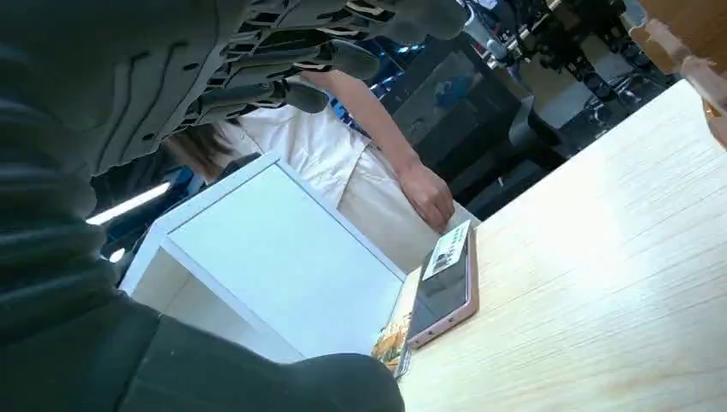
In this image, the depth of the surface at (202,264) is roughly 0.320 m.
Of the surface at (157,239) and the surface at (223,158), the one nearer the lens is the surface at (157,239).
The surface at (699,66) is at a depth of 0.107 m.
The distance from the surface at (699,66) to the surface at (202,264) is 0.330 m.
